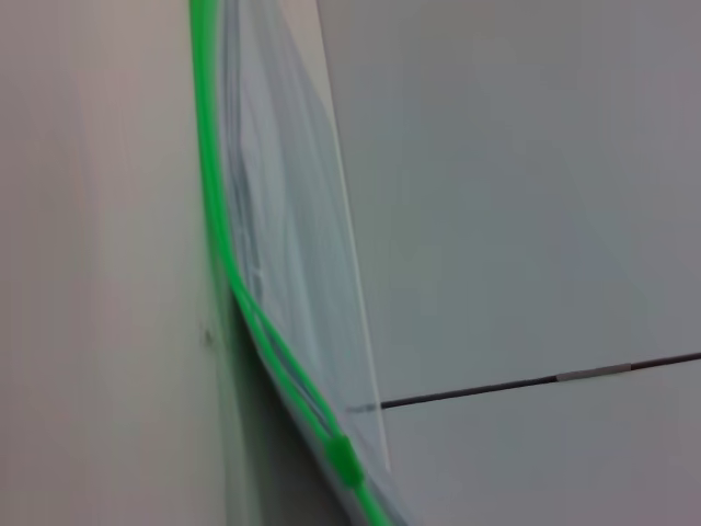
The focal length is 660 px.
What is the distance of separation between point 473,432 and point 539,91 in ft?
0.747

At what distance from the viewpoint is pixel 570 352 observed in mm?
404

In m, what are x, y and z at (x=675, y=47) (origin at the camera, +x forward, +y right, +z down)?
(0.437, 0.207, -0.141)

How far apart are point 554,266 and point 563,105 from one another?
110mm

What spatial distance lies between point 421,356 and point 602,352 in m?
0.109

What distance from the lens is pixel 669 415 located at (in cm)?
38.4

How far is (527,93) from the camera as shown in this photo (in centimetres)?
44.8

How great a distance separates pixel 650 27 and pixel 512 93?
0.322ft

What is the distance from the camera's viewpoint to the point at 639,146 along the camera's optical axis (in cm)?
42.6

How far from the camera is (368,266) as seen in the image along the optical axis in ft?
1.455

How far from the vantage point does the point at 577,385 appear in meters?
0.398

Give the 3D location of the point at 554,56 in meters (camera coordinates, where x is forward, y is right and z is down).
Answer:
(0.450, 0.132, -0.140)

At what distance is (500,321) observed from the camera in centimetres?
41.7

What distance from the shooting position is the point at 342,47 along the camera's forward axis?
487mm
